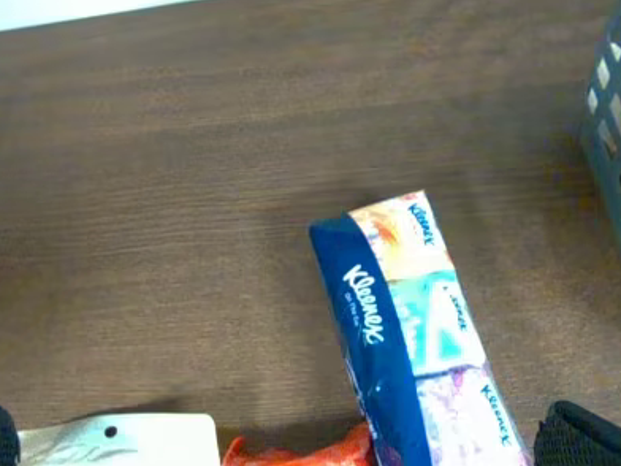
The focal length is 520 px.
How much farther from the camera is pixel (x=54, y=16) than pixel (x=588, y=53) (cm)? 7.9 cm
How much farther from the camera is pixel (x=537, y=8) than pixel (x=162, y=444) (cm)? 13.9 cm
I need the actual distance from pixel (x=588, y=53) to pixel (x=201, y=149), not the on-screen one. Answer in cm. 31.1 cm
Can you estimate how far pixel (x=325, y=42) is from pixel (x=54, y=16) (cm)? 26.6 cm
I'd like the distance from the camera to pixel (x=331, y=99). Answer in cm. 41.7 cm
